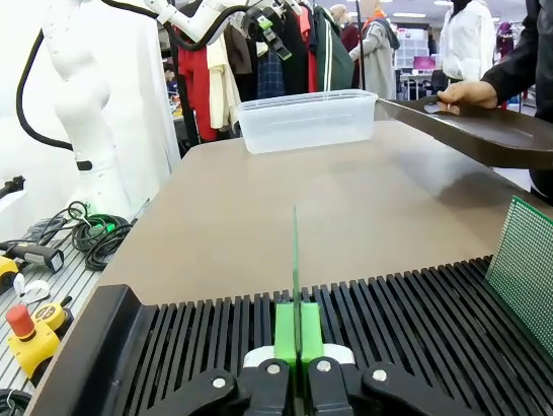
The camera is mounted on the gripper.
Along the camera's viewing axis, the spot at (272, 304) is 0.283 m out.
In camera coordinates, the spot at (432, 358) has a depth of 0.200 m.
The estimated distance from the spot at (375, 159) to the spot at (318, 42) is 1.359 m.
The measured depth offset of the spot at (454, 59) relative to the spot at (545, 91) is 1.545 m.
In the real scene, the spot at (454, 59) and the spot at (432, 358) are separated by 2.377 m, point to point.
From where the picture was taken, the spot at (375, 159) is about 0.671 m away.
